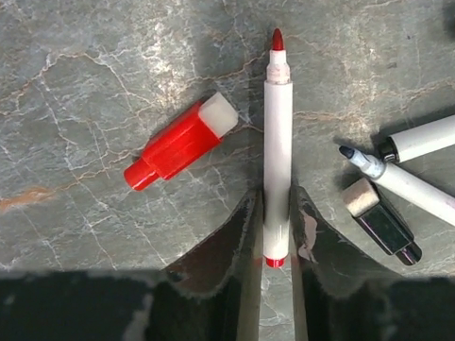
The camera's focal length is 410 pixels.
Ignoring sideways offset, the red-tipped pen at <278, 45> is ahead of the fingertips along the gripper's axis by 2.0 cm.
Distance from the claw tips to the red cap at <276, 263> is estimated at 2.6 cm.
Lining my fingers up with the white pen at <387, 175> takes a sideways move of 3.9 cm to the right.
